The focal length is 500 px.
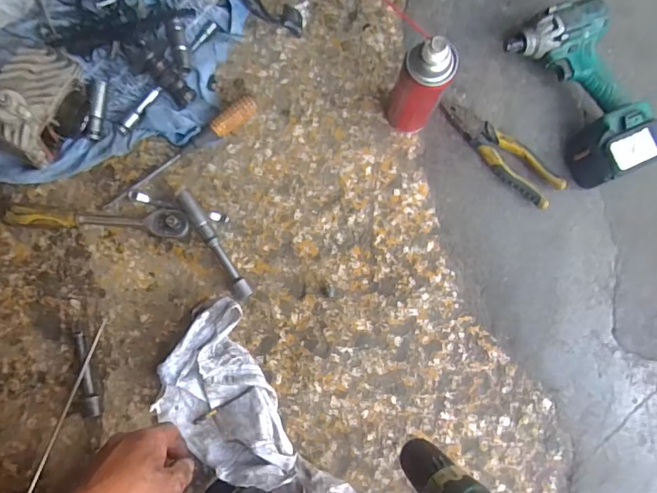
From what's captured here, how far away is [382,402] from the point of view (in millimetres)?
656

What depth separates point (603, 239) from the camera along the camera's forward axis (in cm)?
71.0

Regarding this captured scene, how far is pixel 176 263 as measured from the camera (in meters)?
0.675

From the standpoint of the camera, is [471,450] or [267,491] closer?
[267,491]

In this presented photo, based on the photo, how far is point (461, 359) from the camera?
67.0 centimetres

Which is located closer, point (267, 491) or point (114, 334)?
point (267, 491)

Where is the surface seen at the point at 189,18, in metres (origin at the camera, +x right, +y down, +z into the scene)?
(-0.191, -0.309, 0.701)

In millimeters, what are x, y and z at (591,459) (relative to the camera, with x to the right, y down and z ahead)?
(351, 285, 657)

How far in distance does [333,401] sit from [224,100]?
446 millimetres

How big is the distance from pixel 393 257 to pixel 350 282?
0.225ft

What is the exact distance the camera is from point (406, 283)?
0.681 metres

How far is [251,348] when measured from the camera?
0.662 m

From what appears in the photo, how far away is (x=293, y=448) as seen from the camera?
24.90 inches

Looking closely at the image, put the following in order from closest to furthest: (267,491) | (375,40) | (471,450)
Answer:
(267,491), (471,450), (375,40)

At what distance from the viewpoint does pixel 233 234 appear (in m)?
0.684

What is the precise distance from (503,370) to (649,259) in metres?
0.256

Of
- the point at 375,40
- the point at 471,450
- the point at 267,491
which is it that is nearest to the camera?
the point at 267,491

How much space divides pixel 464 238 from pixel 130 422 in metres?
0.515

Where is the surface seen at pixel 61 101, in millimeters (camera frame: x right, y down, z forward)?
(-327, -175, 612)

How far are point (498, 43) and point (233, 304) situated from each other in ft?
1.691

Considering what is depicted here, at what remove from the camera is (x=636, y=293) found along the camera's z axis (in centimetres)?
70.5

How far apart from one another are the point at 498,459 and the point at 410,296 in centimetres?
24.7
